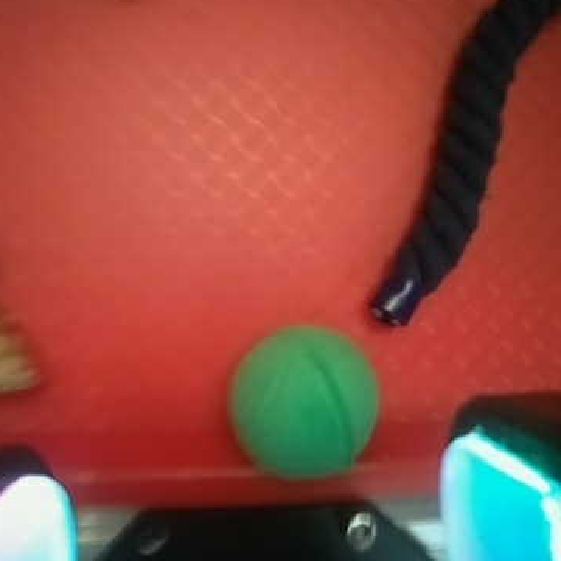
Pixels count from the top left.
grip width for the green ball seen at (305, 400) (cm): 4.0
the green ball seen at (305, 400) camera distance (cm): 13.5
